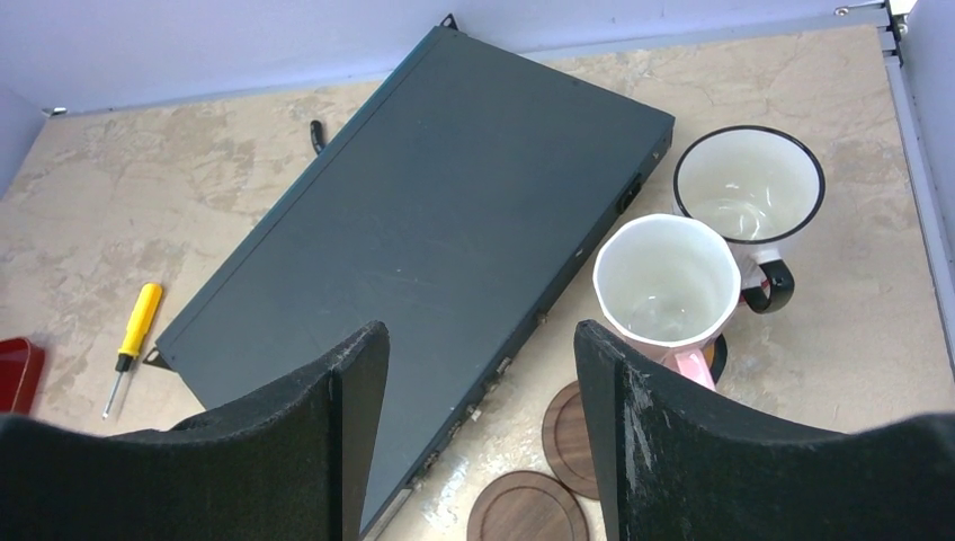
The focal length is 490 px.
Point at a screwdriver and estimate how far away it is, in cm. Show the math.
Location: (141, 320)
Edge pixels: (102, 417), (155, 283)
Size in the image = sqrt((155 - 102)^2 + (417 - 283)^2) = 144 px
Real size ≈ 14.8 cm
Depth = focal length * real size / size in the image = 490 * 14.8 / 144 = 50.4 cm
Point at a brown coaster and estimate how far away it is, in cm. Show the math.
Location: (525, 507)
Edge pixels: (474, 506), (579, 506)
Size in the image = 579 - 474 = 105 px
Real size ≈ 7.9 cm
Depth = focal length * real size / size in the image = 490 * 7.9 / 105 = 36.9 cm
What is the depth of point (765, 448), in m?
0.048
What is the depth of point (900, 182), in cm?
38.2
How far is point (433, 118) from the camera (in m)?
0.480
